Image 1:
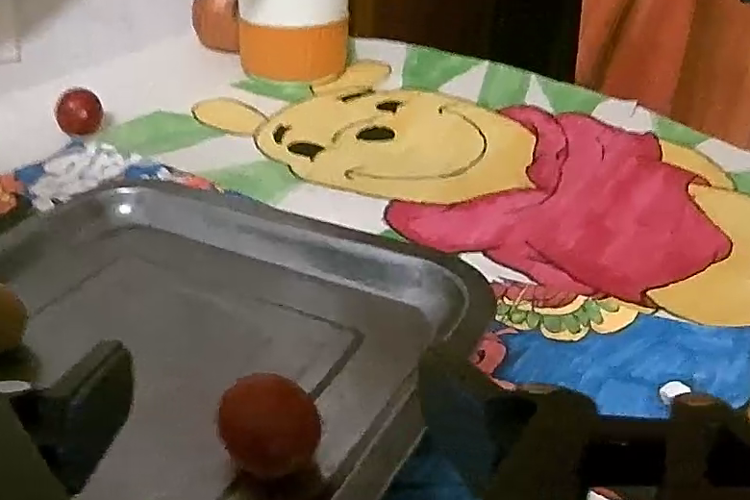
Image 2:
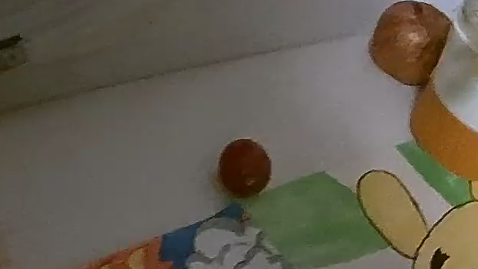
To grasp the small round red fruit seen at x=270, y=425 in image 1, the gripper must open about 2.9 cm.
